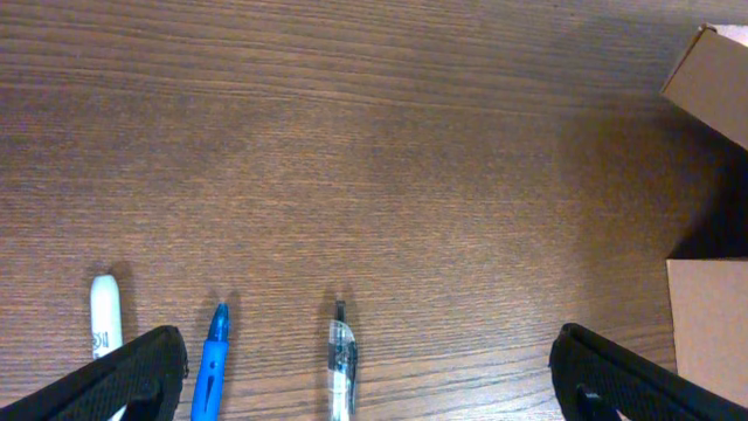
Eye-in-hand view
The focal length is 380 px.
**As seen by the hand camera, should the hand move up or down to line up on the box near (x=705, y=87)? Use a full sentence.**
In the gripper's camera frame, the direction toward the box near (x=705, y=87) is up.

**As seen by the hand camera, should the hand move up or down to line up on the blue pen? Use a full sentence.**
In the gripper's camera frame, the direction toward the blue pen is down.

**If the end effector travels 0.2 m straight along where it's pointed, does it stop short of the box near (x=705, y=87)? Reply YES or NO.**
NO.

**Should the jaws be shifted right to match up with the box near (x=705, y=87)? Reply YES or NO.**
YES.

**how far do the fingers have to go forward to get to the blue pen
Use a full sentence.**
The blue pen lies ahead of the gripper tips, along the gripper axis, by 0.047 m.

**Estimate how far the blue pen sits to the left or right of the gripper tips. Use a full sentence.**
Taken left-right from the claw, the blue pen is located 0.075 m left.

